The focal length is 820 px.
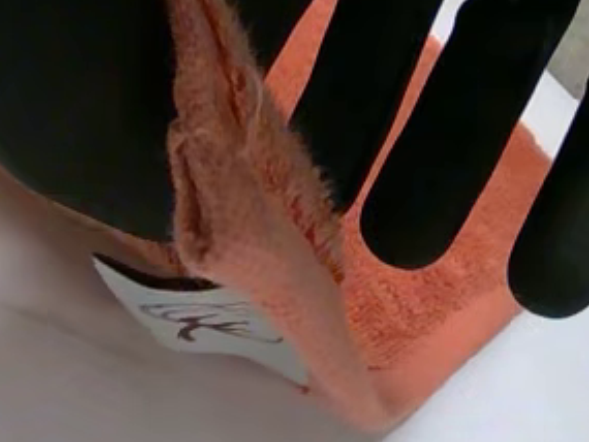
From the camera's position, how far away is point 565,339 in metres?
0.317

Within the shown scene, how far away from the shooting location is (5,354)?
0.546 feet

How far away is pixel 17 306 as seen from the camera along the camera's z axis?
0.176 meters

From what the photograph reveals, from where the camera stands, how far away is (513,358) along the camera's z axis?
0.929ft

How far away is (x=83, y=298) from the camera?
7.42 inches

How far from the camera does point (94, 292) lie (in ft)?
0.629

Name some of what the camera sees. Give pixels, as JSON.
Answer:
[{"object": "white care tag", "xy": [199, 325]}]

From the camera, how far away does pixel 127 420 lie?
0.566ft
